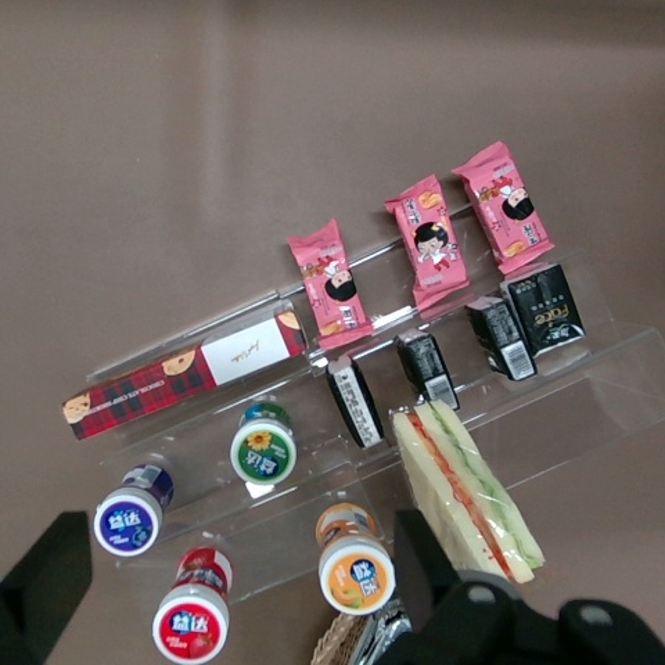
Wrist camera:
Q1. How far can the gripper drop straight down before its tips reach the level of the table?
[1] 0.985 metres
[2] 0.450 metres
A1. 2

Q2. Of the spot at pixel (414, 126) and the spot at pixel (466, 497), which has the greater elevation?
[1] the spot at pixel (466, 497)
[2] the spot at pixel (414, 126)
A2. 1

